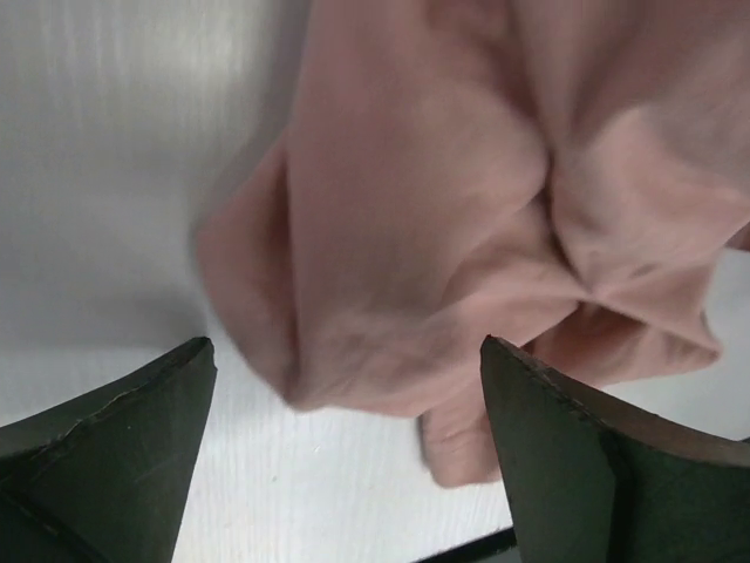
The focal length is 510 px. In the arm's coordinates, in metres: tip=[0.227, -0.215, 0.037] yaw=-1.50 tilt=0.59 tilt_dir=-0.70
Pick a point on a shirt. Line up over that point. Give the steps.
Shirt: at (462, 211)
Where the gripper would land: (350, 349)
Gap right in the image ≈ 0.020 m
Gap up in the image ≈ 0.046 m
Image right, in the arm's axes = (cos(yaw), sin(yaw)) = (cos(-1.50), sin(-1.50)) = (0.071, -0.997)
Image up, in the arm's axes = (-sin(yaw), cos(yaw)) = (0.997, 0.071)
Move = gap right · image right + gap up · image up = 0.020 · (0.071, -0.997) + 0.046 · (0.997, 0.071) = (0.047, -0.017) m
Goal = tip + move = (0.227, -0.215) + (0.047, -0.017) = (0.274, -0.232) m
Distance to move = √(0.047² + (-0.017)²) = 0.050 m
Lined up already (within 0.02 m)? 0.050 ≥ 0.02, so no
